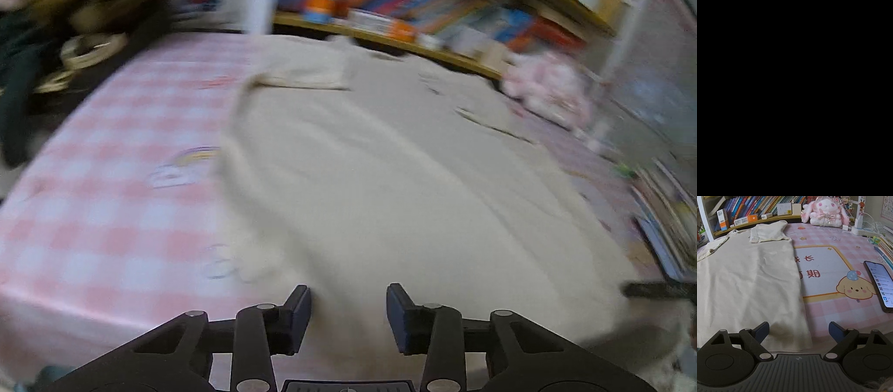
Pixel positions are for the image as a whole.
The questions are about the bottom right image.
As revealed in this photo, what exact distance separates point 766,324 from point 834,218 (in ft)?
1.78

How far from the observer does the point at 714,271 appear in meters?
0.28

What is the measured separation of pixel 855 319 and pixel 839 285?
0.262ft

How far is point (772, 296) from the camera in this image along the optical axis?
0.641 ft

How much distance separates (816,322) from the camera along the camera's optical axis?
0.551ft

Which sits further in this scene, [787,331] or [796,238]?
[796,238]

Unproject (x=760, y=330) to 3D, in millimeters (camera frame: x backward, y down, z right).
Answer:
(-110, 38, -37)

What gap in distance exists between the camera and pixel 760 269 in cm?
24.9

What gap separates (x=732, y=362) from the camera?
0.148 feet

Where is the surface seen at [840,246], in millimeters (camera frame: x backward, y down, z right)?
(-327, -159, 151)

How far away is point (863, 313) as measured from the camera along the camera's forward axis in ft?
0.56

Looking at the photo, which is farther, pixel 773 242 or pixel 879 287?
pixel 773 242

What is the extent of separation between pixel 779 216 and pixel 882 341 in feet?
2.26

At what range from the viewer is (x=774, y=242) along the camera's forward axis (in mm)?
347

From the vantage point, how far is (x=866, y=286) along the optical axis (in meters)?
0.21

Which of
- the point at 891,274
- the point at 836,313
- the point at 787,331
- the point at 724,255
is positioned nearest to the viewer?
the point at 787,331

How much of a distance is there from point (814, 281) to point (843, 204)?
59.3 cm

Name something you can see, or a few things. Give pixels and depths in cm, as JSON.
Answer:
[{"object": "pink checked tablecloth", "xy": [832, 313], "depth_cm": 17.6}, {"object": "phone", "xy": [883, 286], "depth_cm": 19.3}, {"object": "pink plush rabbit", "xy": [824, 211], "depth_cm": 41.1}, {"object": "cream garment", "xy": [741, 274], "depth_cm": 24.8}]
